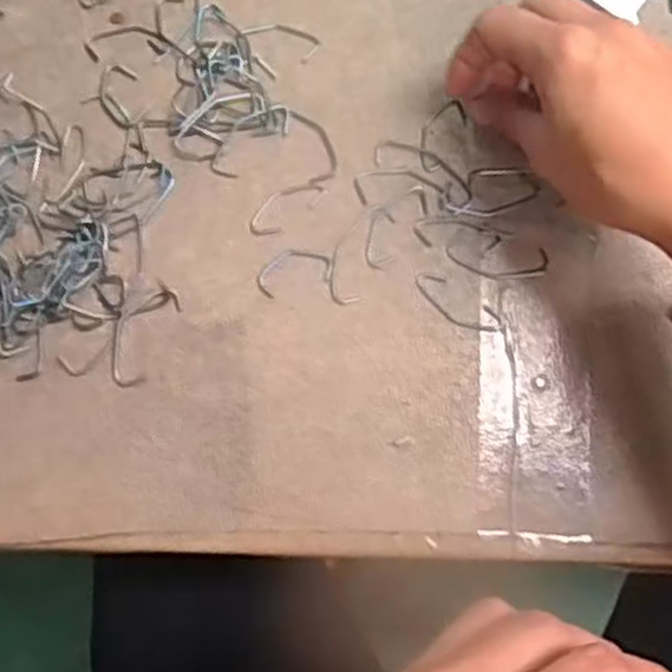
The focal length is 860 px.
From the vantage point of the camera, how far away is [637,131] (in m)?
0.283

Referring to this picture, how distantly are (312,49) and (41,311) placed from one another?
0.166 meters

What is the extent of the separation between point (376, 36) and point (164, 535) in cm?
23.5

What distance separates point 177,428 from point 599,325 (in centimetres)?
18.0

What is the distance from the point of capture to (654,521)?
353mm

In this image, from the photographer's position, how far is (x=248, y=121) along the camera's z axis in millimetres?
373

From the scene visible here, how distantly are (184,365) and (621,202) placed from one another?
182mm

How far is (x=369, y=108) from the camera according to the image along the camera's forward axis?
14.87 inches

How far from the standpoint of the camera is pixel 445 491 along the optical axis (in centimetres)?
35.2

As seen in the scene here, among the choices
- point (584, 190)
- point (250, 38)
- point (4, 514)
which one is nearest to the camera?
point (584, 190)

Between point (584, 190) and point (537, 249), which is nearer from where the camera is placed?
point (584, 190)

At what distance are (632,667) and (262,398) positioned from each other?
0.172m

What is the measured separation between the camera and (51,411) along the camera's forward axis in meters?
0.354

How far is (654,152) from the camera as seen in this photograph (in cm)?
28.0

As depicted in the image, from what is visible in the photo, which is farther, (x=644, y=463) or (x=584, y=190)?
(x=644, y=463)

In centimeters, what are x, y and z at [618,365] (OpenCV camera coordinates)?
(11.6, 1.2, 35.9)

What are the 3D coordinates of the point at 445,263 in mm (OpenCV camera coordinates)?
(47, -31, 366)

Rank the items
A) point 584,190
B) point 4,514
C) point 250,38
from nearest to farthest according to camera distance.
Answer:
1. point 584,190
2. point 4,514
3. point 250,38

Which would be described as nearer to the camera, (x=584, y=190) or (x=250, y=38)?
(x=584, y=190)

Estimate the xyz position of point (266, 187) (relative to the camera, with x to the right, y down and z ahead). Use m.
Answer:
(-0.030, -0.065, 0.371)

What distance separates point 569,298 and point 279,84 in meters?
0.158

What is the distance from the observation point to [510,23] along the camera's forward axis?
1.030 ft

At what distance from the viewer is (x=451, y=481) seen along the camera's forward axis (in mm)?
353
